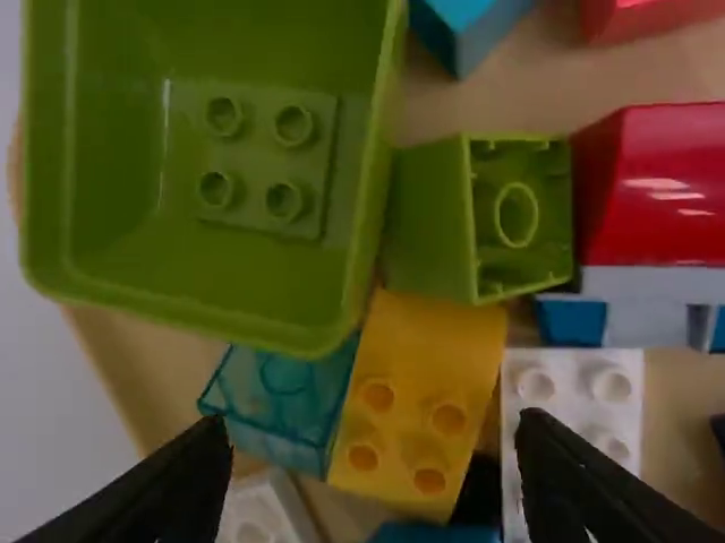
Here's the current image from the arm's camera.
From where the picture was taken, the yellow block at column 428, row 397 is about 0.106 metres away.
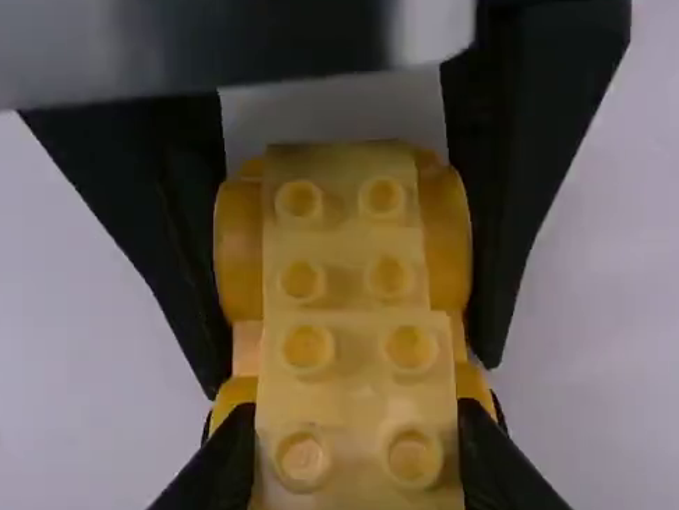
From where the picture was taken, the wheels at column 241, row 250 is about 0.113 metres away.
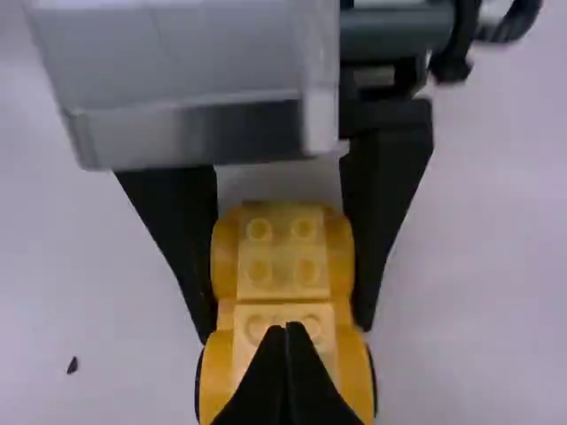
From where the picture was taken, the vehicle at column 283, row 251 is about 0.128 metres away.
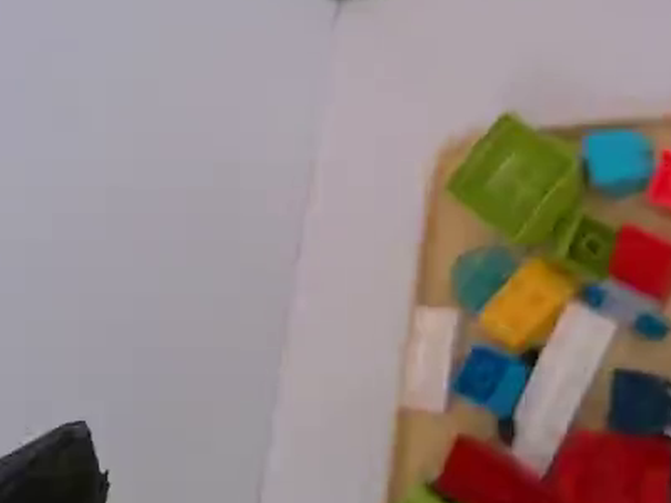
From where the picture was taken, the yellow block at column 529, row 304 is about 0.375 metres away.
